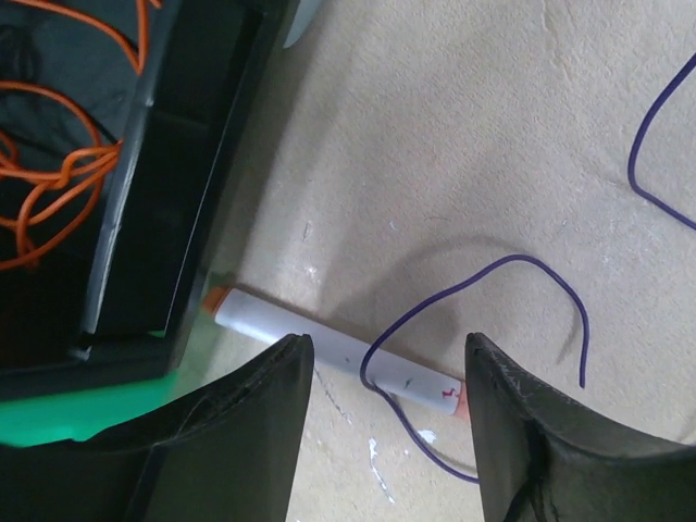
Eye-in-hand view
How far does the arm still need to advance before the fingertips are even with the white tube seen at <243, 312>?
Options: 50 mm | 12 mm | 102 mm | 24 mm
12 mm
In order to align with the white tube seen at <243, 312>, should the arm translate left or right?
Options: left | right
left
